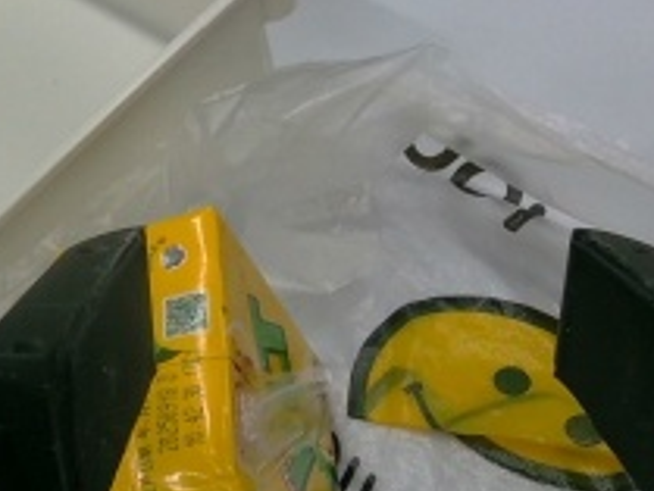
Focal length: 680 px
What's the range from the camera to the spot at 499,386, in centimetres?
Depth: 22.4 centimetres.
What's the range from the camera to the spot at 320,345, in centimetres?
Depth: 24.6 centimetres.
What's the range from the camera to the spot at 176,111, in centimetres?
Depth: 23.8 centimetres.
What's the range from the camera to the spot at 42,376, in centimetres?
Depth: 6.6 centimetres.
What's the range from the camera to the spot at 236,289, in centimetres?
Depth: 15.2 centimetres.
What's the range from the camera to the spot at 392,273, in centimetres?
Depth: 25.4 centimetres.
